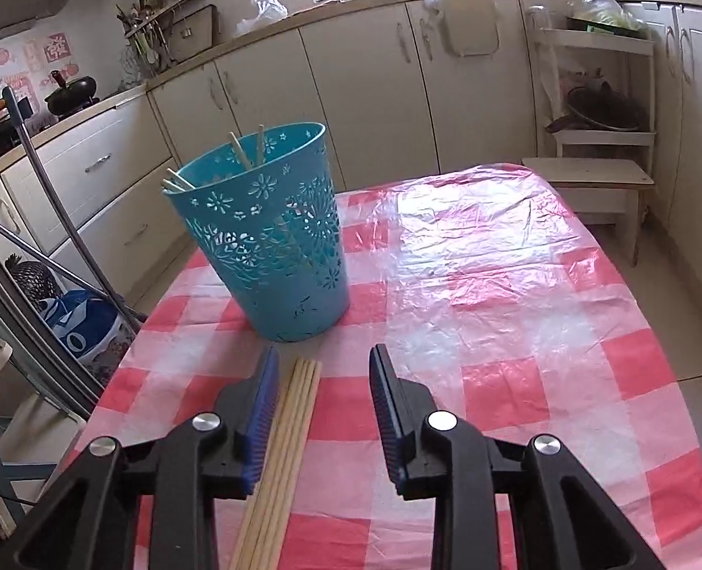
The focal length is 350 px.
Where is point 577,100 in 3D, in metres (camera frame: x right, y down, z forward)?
(0.696, -0.538, 0.782)

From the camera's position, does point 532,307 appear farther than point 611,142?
No

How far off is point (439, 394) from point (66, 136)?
1.34 metres

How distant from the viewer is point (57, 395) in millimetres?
470

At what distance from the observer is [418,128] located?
110.9cm

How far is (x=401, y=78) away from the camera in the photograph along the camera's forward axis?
1.00 m

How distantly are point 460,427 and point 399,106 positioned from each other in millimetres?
1189

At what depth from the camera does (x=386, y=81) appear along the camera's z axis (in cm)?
102.0

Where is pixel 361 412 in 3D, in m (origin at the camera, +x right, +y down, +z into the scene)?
(0.008, 0.089, 0.233)

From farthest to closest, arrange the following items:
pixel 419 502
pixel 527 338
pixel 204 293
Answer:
pixel 204 293 → pixel 527 338 → pixel 419 502

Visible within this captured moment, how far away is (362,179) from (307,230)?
1.12 m

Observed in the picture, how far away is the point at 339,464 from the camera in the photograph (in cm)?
20.4

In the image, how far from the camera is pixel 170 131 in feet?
4.28

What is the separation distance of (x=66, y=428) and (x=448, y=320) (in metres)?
0.54

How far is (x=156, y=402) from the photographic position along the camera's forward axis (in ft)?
0.88

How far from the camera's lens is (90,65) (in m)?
1.24

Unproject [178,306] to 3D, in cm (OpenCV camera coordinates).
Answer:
(-20.3, 2.6, 37.8)

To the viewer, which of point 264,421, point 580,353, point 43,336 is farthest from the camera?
point 43,336

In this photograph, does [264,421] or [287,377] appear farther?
[287,377]

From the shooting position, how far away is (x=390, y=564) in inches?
5.64

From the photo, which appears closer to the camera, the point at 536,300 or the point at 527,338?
the point at 527,338

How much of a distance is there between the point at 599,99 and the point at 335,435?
1.14m

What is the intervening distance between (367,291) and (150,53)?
1958 millimetres
